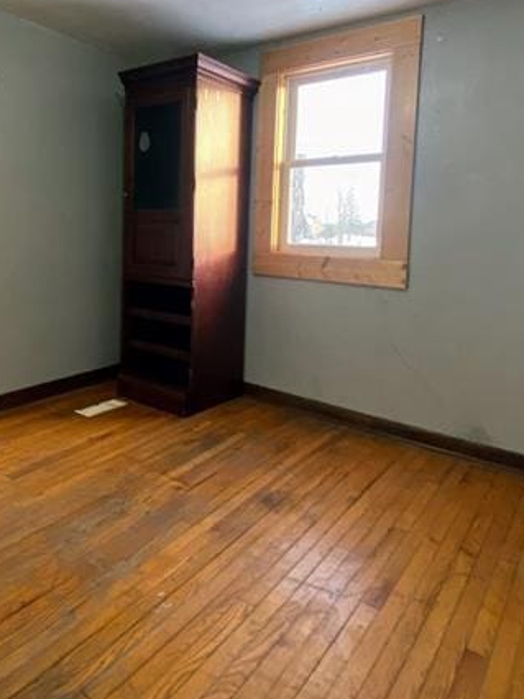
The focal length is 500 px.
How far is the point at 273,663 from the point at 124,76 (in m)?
3.01

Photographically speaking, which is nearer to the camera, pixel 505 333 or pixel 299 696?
pixel 299 696

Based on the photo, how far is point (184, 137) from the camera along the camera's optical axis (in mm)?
2763

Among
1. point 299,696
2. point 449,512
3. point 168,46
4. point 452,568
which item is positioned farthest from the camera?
point 168,46

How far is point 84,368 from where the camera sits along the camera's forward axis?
3.51m

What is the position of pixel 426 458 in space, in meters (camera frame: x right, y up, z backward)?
(0.80, -0.51, -2.74)

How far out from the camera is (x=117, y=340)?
3.73m

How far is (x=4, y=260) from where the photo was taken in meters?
2.86

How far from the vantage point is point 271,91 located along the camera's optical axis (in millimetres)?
3006

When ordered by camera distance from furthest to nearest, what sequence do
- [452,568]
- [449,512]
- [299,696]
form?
[449,512] → [452,568] → [299,696]

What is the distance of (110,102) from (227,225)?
4.21ft

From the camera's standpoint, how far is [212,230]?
2995 mm

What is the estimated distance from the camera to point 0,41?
8.28 ft

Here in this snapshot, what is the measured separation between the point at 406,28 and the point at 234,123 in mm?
1092

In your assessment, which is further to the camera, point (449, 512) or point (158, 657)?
point (449, 512)

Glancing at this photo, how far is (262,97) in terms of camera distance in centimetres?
305

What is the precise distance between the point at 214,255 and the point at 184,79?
1053 mm

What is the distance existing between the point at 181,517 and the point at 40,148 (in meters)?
2.32

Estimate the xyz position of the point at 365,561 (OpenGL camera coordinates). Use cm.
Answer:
(34, -70, -192)

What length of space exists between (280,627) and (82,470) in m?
1.20

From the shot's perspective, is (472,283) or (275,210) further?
(275,210)

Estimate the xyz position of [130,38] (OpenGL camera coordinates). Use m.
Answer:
(-0.86, 2.04, -2.92)

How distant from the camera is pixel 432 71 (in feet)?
8.23
